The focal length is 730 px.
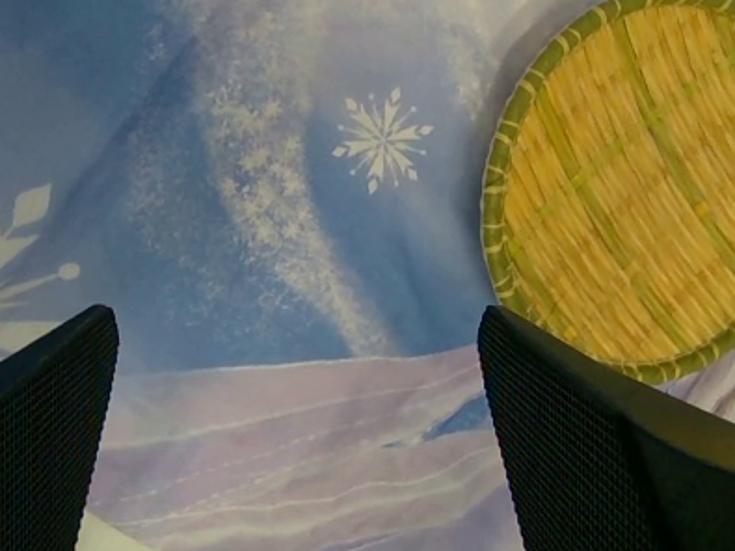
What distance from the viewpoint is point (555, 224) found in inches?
12.74

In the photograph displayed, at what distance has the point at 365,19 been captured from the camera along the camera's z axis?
0.283 meters

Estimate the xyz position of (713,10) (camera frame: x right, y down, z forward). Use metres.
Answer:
(0.148, -0.113, 0.316)

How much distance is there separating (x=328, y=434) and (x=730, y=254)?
208 mm

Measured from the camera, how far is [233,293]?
0.292m

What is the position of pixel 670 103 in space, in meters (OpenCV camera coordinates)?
(0.135, -0.077, 0.330)

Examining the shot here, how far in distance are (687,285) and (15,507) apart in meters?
0.326

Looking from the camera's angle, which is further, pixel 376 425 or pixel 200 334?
pixel 376 425

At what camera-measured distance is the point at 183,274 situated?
0.283 metres

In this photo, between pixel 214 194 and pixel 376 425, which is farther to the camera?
pixel 376 425

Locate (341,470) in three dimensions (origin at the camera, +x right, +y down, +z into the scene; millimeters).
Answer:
(-12, 85, 327)

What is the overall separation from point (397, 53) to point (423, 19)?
0.017m

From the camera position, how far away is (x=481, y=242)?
322mm

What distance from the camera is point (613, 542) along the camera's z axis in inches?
3.67

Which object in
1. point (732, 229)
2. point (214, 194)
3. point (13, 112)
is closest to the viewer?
point (13, 112)

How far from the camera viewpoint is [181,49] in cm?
26.2

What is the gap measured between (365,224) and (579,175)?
0.320 feet

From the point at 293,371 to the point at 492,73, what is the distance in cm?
15.0

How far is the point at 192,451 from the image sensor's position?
30.2 cm

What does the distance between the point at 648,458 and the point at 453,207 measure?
0.236m

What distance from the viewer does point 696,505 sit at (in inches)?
2.91

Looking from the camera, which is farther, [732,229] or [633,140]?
[732,229]

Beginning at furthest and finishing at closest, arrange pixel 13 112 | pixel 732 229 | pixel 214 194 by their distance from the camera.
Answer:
pixel 732 229, pixel 214 194, pixel 13 112
